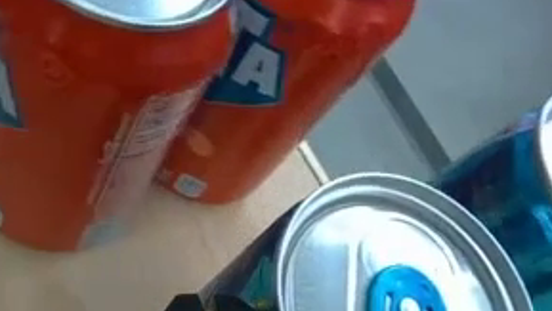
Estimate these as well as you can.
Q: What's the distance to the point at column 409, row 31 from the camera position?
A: 1883 millimetres
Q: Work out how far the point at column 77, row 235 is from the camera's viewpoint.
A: 206 millimetres
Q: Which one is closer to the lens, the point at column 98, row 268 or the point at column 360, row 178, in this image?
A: the point at column 360, row 178
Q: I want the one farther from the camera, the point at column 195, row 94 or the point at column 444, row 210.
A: the point at column 195, row 94
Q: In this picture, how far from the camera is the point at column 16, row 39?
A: 134 millimetres
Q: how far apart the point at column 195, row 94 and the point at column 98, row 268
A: 97 millimetres
